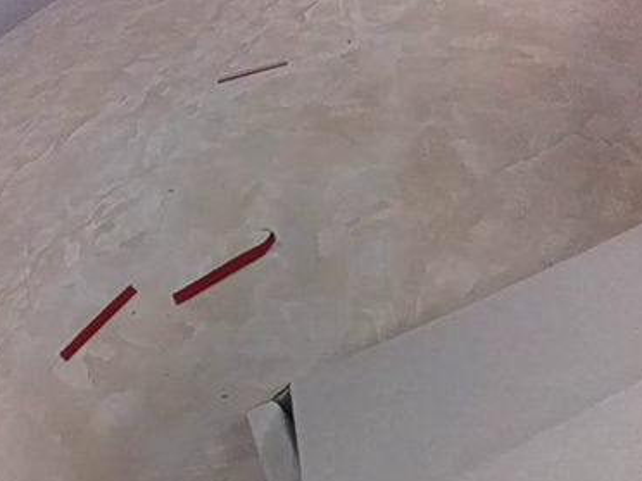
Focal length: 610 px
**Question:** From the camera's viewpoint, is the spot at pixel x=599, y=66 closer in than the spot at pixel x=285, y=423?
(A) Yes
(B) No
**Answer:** B

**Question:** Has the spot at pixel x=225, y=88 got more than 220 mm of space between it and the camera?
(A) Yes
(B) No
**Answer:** A

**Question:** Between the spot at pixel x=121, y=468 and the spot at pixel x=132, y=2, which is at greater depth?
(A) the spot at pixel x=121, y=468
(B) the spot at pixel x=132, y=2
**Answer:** B

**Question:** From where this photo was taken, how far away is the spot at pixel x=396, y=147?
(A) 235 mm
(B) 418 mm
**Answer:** A

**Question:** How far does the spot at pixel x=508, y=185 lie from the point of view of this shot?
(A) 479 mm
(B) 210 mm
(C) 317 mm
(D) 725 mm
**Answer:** B

